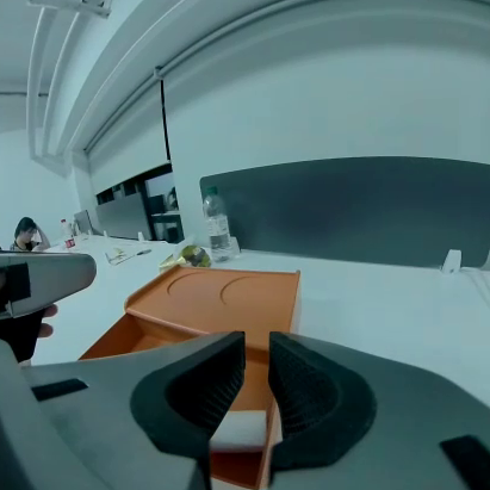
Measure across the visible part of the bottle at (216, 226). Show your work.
Physical span ≈ 21.3 cm
Edges: (210, 187), (223, 260)
Apparent span = √((223 − 210)² + (260 − 187)²) = 74 px
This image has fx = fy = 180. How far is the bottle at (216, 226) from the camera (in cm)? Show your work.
Distance from the camera = focal length × physical span / apparent span = 180 × 21.3 / 74 = 51.8 cm
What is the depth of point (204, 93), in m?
0.731
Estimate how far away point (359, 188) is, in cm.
35.7
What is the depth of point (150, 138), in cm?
102.4
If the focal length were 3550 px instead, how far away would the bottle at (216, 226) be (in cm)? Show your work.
Distance from the camera = focal length × physical span / apparent span = 3550 × 21.3 / 74 = 1021.8 cm
